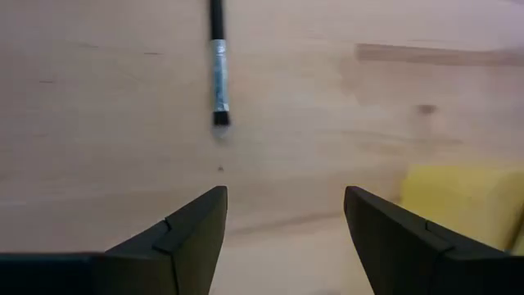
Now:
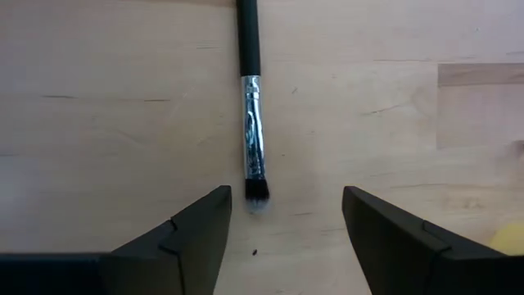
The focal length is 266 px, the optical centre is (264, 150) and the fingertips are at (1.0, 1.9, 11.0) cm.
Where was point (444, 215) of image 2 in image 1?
[366, 156]
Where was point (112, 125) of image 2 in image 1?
[123, 69]
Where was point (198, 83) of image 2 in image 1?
[182, 43]
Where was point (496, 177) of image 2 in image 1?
[405, 131]
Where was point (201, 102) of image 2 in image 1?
[183, 56]
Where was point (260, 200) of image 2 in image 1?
[224, 125]
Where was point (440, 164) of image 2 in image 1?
[361, 117]
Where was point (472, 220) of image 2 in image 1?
[388, 162]
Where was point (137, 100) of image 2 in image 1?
[141, 53]
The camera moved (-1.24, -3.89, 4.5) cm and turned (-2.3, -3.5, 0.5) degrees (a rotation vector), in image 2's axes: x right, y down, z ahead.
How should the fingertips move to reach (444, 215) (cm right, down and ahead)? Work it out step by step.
In image 1: (366, 156)
Lens distortion: small
With the camera's turn undone = (366, 156) rotated by (2.3, 3.5, -0.5) degrees = (385, 144)
Disparity in y = 144 - 215 = -71 px
Pixels from centre = 144 - 150 = -6 px
Depth = (focal length * move down - pixels from centre * move ahead) / disparity = (266 * (-3.89) - (-6) * 4.5) / (-71) = (-1034.74 - (-27)) / (-71) = -1007.74 / (-71) = 14.2 cm
Right of the camera ≈ 9.8 cm
Down from the camera ≈ 3.5 cm
Offset = (right, down, depth) - fingertips = (9.8, 3.5, 14.2) - (1.0, 1.9, 11.0) = (8.8, 1.6, 3.2) cm
Between the fingers? no
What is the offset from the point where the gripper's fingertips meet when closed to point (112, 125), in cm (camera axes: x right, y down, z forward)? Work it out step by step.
In image 1: (123, 69)
Lens distortion: small
With the camera's turn undone = (123, 69) rotated by (2.3, 3.5, -0.5) degrees = (141, 61)
Disparity in y = 61 - 125 = -64 px
Pixels from centre = 61 - 150 = -89 px
Depth = (focal length * move down - pixels from centre * move ahead) / disparity = (266 * (-3.89) - (-89) * 4.5) / (-64) = (-1034.74 - (-400.5)) / (-64) = -634.24 / (-64) = 9.9 cm
Right of the camera = (x - centre x) * depth / focal length = (112 - 264) * 9.9 / 266 = -5.7 cm
Down from the camera = (y - centre y) * depth / focal length = (125 - 150) * 9.9 / 266 = -0.9 cm
Offset = (right, down, depth) - fingertips = (-5.7, -0.9, 9.9) - (1.0, 1.9, 11.0) = (-6.7, -2.8, -1.1) cm
Between the fingers? no
